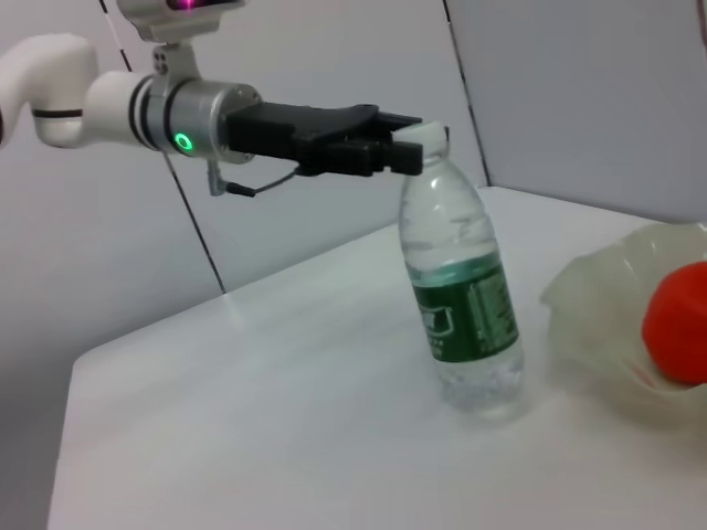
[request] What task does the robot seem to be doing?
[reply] It seems to be picking up or moving a plastic bottle by its cap.
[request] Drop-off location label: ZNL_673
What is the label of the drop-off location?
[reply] The drop-off location label is ZNL_673.
[request] I'm trying to tell which is farther from the camera, the plate located at (607,298) or the spot at (636,135). Use a full sentence.
[reply] Between the plate located at (607,298) and the spot at (636,135), the object deeper in the scene is the spot at (636,135).
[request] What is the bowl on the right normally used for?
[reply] Holding food, such as fruit.
[request] is the orange located at (677,322) nearer to camera compared to the spot at (567,180)
[reply] yes
[request] Let me know the depth of the bottle located at (463,298). Answer in meters. Use a full sentence.
[reply] From the viewpoint of this photo, the bottle located at (463,298) is 0.419 m away.
[request] Estimate, in the real 3D scene, the distance from the bottle located at (463,298) to the orange located at (677,322). Answer in meters. Use a full sentence.
[reply] The bottle located at (463,298) and the orange located at (677,322) are 0.126 m apart.
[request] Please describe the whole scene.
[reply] A white robot arm with a black gripper is at the cap of a clear plastic bottle with a green label, above a white table. To the right is a pale bowl with a wavy rim holding a round red object. Plain whitish-grey panels stand behind the table.
